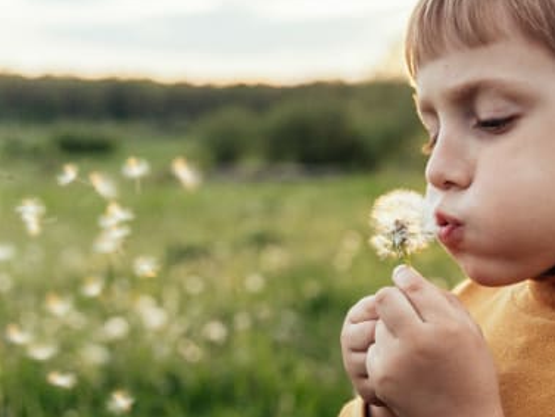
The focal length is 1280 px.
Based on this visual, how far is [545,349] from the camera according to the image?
130 cm

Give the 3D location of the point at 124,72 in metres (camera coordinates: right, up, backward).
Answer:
(-0.37, 0.33, -3.23)

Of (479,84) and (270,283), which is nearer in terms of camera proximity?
(479,84)

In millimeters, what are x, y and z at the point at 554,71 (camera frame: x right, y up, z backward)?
(272, 136, -1250)

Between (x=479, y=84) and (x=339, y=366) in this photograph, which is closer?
(x=479, y=84)

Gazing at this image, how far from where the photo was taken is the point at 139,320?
331 cm

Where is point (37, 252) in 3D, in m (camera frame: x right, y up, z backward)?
(-0.70, -0.13, -3.89)

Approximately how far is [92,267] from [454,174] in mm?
2584

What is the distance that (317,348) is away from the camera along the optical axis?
3173mm

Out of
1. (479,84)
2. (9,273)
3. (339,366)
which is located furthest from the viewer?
(9,273)

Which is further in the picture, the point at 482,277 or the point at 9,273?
the point at 9,273

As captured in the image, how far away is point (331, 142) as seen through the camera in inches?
170

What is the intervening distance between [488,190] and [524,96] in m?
0.10

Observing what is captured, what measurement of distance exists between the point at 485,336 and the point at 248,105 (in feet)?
7.45

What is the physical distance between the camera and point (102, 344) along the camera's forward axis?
10.6 feet

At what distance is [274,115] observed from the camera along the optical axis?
3.95 m

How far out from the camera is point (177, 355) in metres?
3.13

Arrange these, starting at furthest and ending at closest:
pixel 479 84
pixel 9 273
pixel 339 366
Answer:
1. pixel 9 273
2. pixel 339 366
3. pixel 479 84

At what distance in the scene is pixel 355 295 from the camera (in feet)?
11.2

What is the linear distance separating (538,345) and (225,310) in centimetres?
212

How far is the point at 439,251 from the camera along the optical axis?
3.92 metres

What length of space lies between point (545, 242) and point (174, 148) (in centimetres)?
245

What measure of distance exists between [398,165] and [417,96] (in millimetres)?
3074
